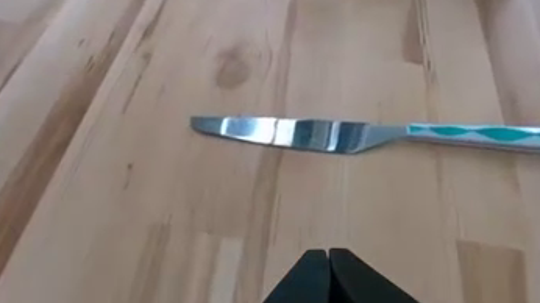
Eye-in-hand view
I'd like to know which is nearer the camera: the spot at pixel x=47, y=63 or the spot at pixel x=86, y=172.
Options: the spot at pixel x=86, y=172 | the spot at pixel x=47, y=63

the spot at pixel x=86, y=172

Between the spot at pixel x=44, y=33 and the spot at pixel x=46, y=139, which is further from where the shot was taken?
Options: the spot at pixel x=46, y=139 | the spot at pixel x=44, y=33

the spot at pixel x=44, y=33

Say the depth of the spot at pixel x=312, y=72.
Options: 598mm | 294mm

294mm

